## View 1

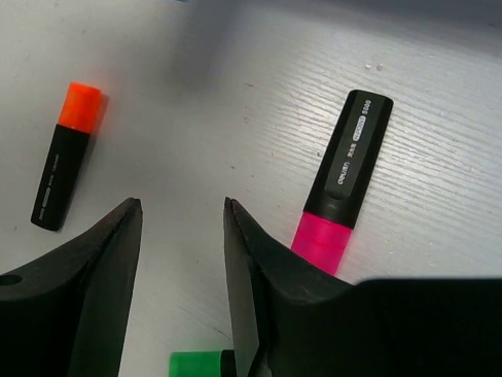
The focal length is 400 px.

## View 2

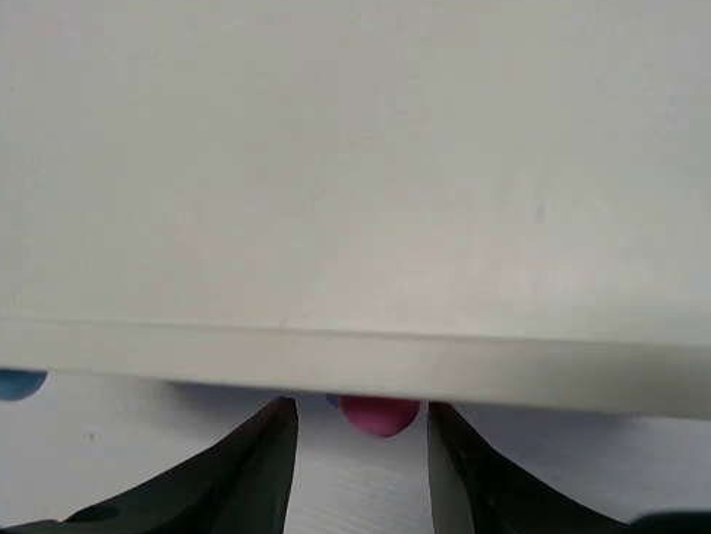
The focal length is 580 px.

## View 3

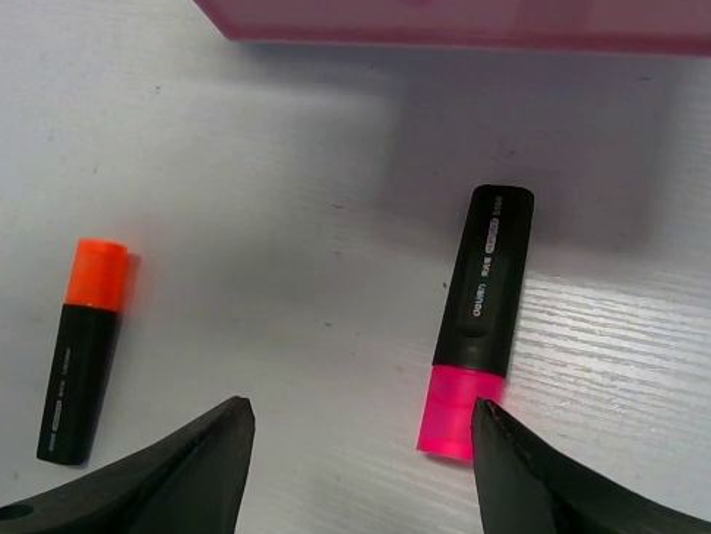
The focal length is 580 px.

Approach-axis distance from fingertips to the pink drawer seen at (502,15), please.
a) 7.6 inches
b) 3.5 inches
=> b
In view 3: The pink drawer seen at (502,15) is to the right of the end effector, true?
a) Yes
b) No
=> a
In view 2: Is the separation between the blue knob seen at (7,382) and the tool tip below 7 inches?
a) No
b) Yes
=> b
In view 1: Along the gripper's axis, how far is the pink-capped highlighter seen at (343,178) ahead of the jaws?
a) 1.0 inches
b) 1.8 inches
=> b
